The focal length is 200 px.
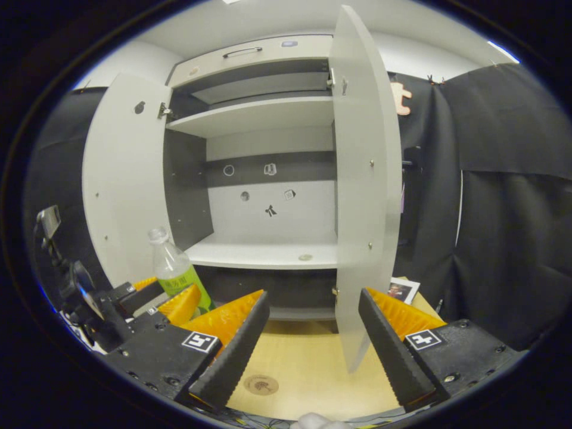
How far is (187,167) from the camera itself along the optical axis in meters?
0.593

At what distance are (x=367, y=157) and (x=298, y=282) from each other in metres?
0.640

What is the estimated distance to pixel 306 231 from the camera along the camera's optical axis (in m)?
0.722

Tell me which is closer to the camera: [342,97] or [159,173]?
[342,97]

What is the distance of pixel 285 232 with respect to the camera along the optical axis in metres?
0.736

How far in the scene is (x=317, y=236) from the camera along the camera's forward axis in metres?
0.661

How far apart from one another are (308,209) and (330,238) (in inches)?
5.91

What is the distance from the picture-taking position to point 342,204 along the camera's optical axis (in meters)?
0.366

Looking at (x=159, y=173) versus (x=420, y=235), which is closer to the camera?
(x=159, y=173)

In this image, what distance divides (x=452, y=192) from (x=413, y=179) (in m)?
0.269

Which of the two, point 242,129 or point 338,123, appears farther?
point 242,129

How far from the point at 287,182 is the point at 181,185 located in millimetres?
379

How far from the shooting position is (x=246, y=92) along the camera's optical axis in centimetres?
57.8

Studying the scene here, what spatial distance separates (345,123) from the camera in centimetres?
28.0

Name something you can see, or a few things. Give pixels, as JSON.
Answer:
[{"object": "counter", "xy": [313, 370]}, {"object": "coaster", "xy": [260, 384]}, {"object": "bottle", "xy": [173, 270]}]

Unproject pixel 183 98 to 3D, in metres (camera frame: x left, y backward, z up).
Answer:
(0.373, -0.465, 0.453)

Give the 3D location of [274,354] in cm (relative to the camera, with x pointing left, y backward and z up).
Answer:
(5.0, -42.1, -47.0)

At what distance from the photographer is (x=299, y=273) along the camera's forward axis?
753 millimetres
